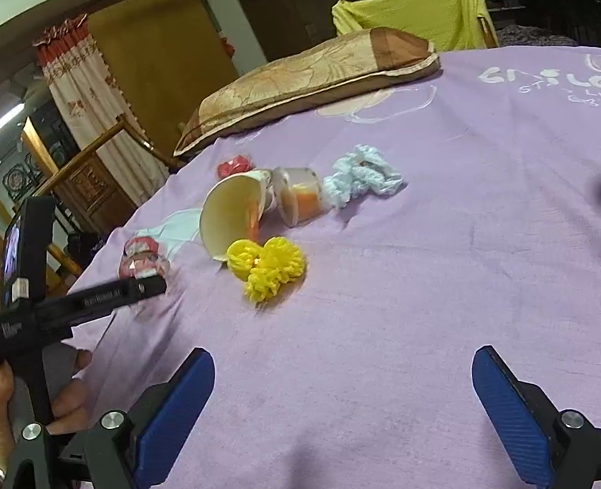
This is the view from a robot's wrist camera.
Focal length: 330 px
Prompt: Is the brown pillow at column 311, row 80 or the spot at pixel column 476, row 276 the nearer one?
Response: The spot at pixel column 476, row 276

